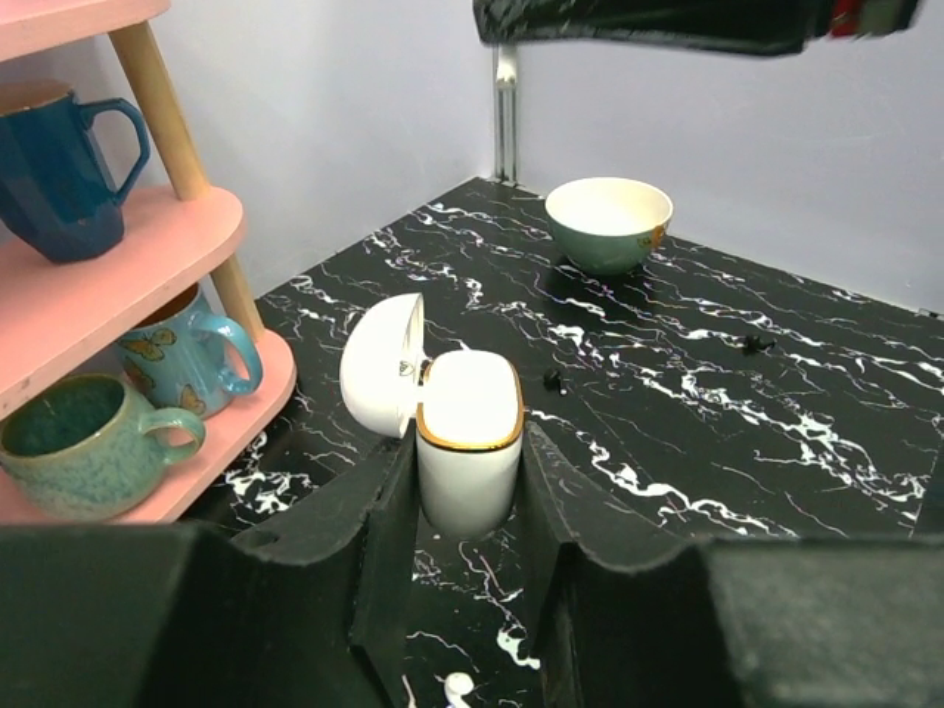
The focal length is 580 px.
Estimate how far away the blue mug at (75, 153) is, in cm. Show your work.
Real span ≈ 11.5 cm
Opposite edges: (75, 95), (75, 260)
Apparent span = 260 - 95 = 165 px
Depth = focal length · real span / apparent span = 580 · 11.5 / 165 = 40.4 cm
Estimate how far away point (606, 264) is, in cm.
70.0
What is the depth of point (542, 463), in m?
0.110
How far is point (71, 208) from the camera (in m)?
0.404
